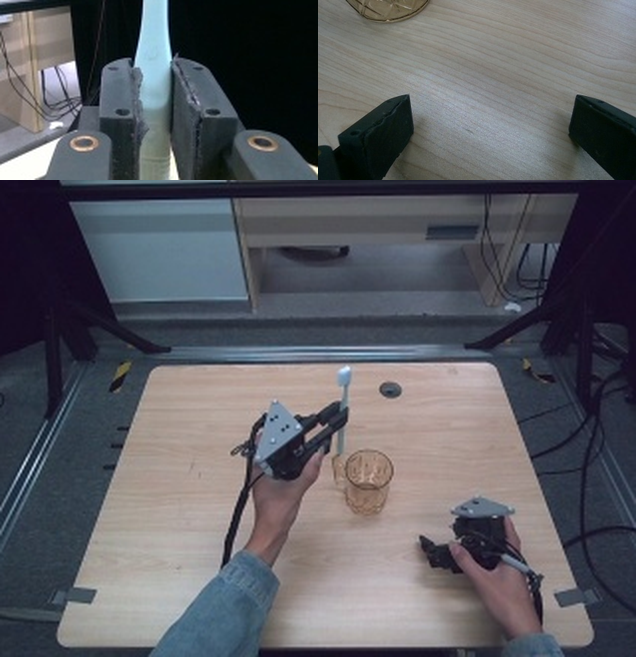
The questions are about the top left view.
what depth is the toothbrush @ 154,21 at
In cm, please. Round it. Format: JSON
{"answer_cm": 10}
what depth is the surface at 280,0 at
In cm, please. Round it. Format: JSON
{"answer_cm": 102}
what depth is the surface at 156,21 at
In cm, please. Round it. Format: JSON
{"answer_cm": 10}
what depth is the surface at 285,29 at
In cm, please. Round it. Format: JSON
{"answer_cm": 103}
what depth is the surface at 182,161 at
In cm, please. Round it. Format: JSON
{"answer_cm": 9}
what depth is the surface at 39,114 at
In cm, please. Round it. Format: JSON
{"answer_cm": 164}
